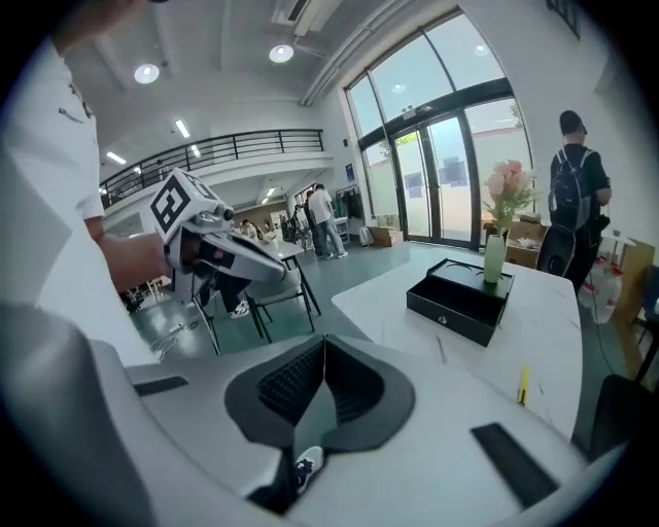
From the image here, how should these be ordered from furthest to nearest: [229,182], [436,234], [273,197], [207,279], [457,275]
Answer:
1. [273,197]
2. [229,182]
3. [436,234]
4. [457,275]
5. [207,279]

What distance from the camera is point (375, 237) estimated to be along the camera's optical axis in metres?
3.661

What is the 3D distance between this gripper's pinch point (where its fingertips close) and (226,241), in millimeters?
144

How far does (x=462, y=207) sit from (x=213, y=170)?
536.1 centimetres

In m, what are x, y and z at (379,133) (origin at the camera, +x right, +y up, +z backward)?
(1.205, 2.942, -2.925)

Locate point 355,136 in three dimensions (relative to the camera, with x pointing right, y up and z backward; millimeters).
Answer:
(747, 3264, -3442)

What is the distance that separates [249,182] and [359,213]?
329.5 centimetres

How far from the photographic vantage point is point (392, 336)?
13.41 inches

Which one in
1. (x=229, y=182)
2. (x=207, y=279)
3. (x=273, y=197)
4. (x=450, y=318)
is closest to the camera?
(x=207, y=279)

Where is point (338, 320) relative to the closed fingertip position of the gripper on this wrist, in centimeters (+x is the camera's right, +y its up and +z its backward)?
(11.6, -55.6, -140.1)

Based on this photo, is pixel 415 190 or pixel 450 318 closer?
pixel 450 318

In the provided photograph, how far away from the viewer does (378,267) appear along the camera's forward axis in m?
2.511

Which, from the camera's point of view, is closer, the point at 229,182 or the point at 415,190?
the point at 415,190

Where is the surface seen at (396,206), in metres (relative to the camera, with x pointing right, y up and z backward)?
(1.628, 1.262, -3.369)

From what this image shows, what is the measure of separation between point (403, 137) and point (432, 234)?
2.144m

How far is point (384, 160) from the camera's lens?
3176 mm

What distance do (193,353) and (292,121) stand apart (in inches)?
222.38

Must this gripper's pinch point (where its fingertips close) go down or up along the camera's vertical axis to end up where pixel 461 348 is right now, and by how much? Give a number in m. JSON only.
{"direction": "down", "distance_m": 0.137}

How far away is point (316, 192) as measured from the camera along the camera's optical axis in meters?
2.984

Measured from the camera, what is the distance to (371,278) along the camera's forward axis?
7.209 feet

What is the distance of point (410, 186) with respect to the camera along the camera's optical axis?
9.615 ft

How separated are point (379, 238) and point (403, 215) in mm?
757

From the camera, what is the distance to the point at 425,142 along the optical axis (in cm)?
225.4

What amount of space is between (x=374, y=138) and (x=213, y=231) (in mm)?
4300

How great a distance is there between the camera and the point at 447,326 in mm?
307

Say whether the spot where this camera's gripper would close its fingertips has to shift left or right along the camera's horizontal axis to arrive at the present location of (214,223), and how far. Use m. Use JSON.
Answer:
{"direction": "left", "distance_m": 0.130}

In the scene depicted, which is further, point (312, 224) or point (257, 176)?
point (257, 176)
